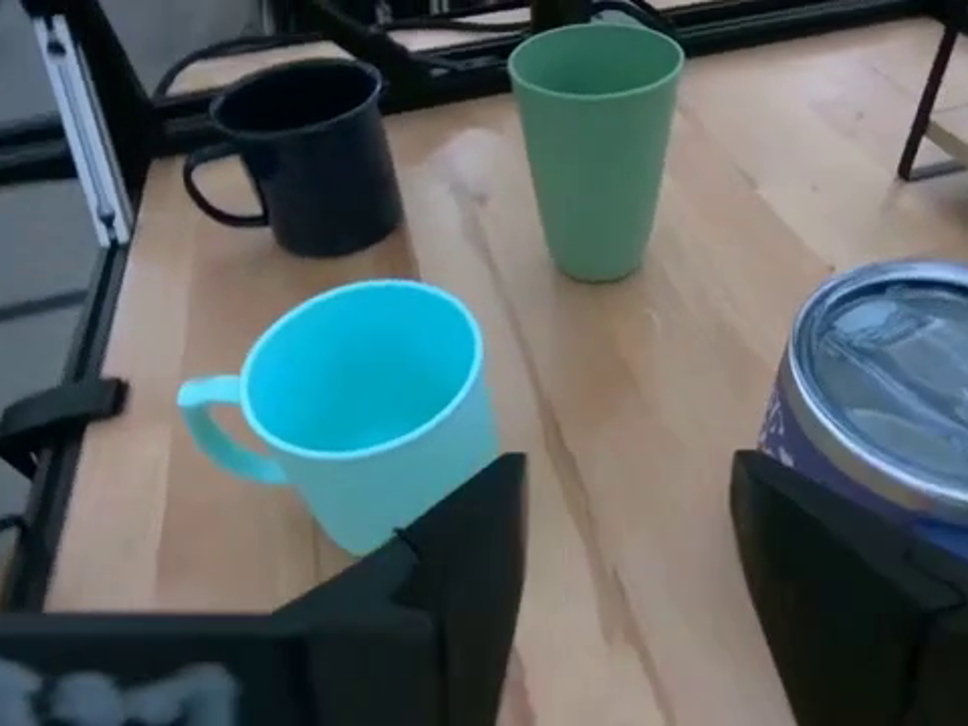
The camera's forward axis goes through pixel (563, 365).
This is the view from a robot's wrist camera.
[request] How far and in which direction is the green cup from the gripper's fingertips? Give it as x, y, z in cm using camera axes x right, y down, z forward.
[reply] [0.4, -12.4, 19.7]
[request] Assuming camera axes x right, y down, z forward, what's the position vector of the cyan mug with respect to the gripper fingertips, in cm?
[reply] [-9.8, -0.1, 17.8]
